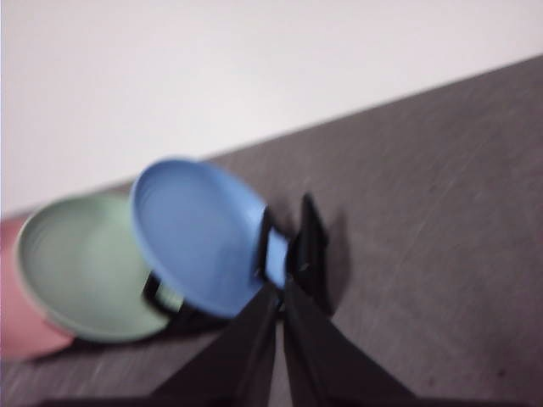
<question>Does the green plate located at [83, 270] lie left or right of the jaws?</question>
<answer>left</answer>
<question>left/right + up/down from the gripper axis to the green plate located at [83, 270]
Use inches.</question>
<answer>8.8 left, 6.4 down</answer>
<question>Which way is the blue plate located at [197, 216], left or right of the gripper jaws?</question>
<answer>left</answer>
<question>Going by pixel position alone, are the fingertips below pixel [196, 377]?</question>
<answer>No.</answer>
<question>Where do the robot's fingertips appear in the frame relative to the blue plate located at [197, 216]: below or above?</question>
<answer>Below.</answer>
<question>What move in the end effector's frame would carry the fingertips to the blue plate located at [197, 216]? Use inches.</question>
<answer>3.5 left, 3.7 down, 11.0 forward</answer>
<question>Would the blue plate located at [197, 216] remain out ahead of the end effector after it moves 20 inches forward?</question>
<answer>No.</answer>
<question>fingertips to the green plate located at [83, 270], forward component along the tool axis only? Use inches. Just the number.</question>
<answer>11.0</answer>
